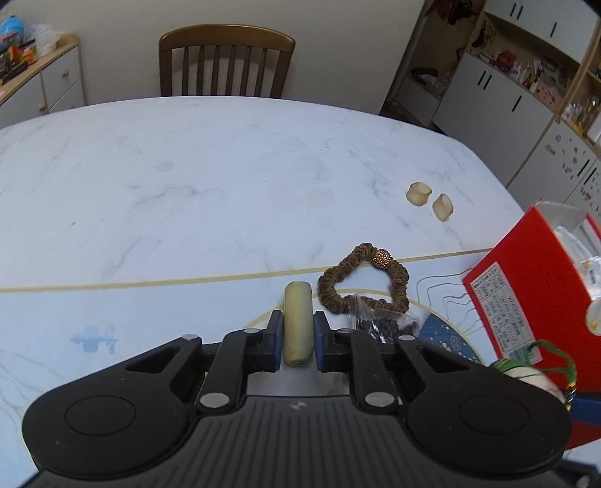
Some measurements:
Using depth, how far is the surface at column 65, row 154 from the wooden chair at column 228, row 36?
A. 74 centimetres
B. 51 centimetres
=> A. 74 centimetres
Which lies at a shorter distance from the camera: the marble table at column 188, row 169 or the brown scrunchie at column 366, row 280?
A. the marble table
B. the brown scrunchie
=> B. the brown scrunchie
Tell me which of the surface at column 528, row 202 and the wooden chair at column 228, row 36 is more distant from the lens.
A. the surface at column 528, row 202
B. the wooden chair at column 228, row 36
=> A. the surface at column 528, row 202
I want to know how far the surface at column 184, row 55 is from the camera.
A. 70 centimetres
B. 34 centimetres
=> A. 70 centimetres
